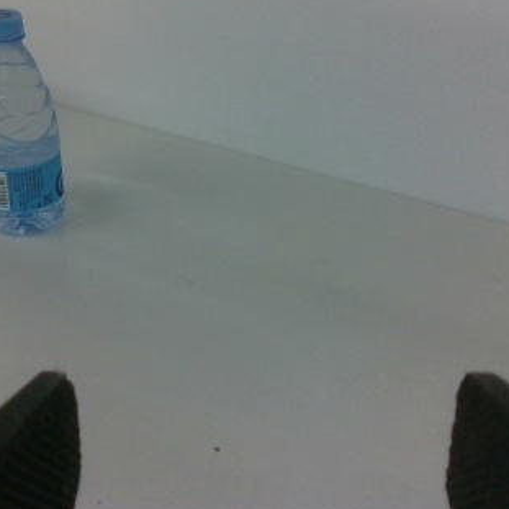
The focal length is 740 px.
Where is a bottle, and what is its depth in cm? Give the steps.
Pixel: (10, 113)
Edge pixels: (1, 10), (22, 235)
Span in pixels = sqrt((22 - 1)**2 + (235 - 10)**2) = 226 px
Real span ~ 16.6 cm
Depth = focal length * real span / span in pixels = 740 * 16.6 / 226 = 54.4 cm
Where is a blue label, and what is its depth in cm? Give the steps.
Pixel: (18, 190)
Edge pixels: (17, 169), (20, 213)
Span in pixels = sqrt((20 - 17)**2 + (213 - 169)**2) = 44 px
Real span ~ 3.5 cm
Depth = focal length * real span / span in pixels = 740 * 3.5 / 44 = 58.9 cm
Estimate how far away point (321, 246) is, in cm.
58.4
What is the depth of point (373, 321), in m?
0.505
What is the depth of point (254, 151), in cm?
71.1
